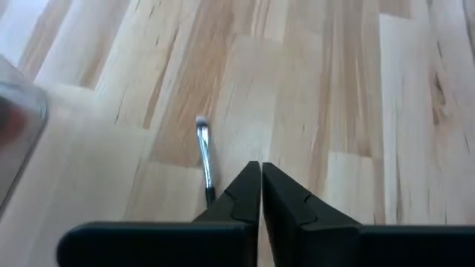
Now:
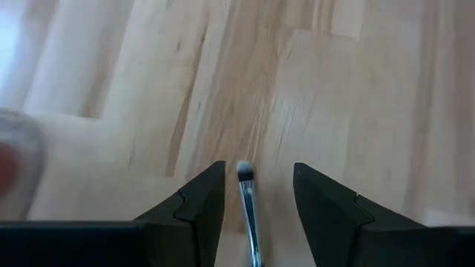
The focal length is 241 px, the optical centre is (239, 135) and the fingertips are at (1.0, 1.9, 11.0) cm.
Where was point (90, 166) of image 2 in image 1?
[84, 122]
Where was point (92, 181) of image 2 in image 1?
[85, 133]
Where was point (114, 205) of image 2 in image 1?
[102, 151]
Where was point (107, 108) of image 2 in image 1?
[101, 80]
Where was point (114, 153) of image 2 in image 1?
[104, 113]
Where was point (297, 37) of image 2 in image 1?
[240, 39]
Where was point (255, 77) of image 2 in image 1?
[211, 64]
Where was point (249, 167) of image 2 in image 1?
[205, 121]
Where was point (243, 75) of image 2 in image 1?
[202, 62]
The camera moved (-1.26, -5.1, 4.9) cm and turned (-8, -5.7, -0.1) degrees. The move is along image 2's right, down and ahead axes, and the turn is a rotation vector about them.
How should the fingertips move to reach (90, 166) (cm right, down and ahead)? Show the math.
Match in image 1: (84, 122)
Lens distortion: small
Corrected for the turn = (84, 122) rotated by (8, 5.7, 0.1) degrees = (114, 89)
Shift in y = 89 - 166 = -77 px
Pixels from centre = 89 - 135 = -46 px
Depth = (focal length * move down - pixels from centre * move ahead) / shift = (241 * (-5.1) - (-46) * 4.9) / (-77) = (-1229.1 - (-225.4)) / (-77) = -1003.7 / (-77) = 13.0 cm
Right of the camera = (x - centre x) * depth / focal length = (90 - 239) * 13.0 / 241 = -8.0 cm
Down from the camera = (y - centre y) * depth / focal length = (166 - 135) * 13.0 / 241 = 1.7 cm
From the fingertips = (right, down, depth) - fingertips = (-8.0, 1.7, 13.0) - (1.0, 1.9, 11.0) = (-9.0, -0.2, 2.0) cm
Would closing now pinch that exact spot? no
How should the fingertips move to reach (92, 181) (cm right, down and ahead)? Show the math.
Match in image 1: (85, 133)
Lens distortion: small
Corrected for the turn = (85, 133) rotated by (8, 5.7, 0.1) degrees = (115, 100)
Shift in y = 100 - 181 = -81 px
Pixels from centre = 100 - 135 = -35 px
Depth = (focal length * move down - pixels from centre * move ahead) / shift = (241 * (-5.1) - (-35) * 4.9) / (-81) = (-1229.1 - (-171.5)) / (-81) = -1057.6 / (-81) = 13.1 cm
Right of the camera = (x - centre x) * depth / focal length = (92 - 239) * 13.1 / 241 = -8.0 cm
Down from the camera = (y - centre y) * depth / focal length = (181 - 135) * 13.1 / 241 = 2.5 cm
From the fingertips = (right, down, depth) - fingertips = (-8.0, 2.5, 13.1) - (1.0, 1.9, 11.0) = (-9.0, 0.6, 2.1) cm
Would closing now pinch that exact spot? no
